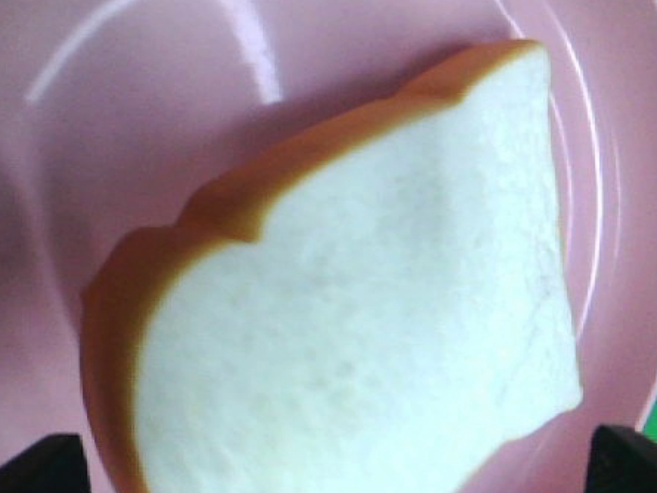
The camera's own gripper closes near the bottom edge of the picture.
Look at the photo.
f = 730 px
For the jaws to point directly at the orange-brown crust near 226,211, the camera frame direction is up.
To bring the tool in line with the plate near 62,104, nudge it left.
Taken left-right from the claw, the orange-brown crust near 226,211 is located 20 mm left.
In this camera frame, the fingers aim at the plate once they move up.
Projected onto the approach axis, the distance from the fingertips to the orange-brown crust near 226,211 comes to 32 mm.
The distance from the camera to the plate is 139 mm.
